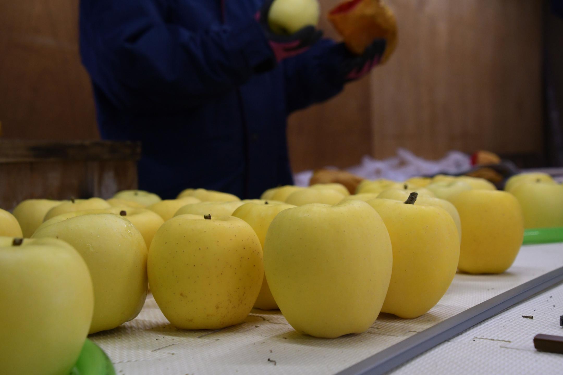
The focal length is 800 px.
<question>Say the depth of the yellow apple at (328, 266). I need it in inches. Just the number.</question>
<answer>20.8</answer>
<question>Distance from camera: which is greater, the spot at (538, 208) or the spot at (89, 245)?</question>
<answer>spot at (538, 208)</answer>
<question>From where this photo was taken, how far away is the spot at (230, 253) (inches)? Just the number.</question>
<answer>21.5</answer>
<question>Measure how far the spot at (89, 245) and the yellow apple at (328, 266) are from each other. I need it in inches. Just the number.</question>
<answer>6.4</answer>
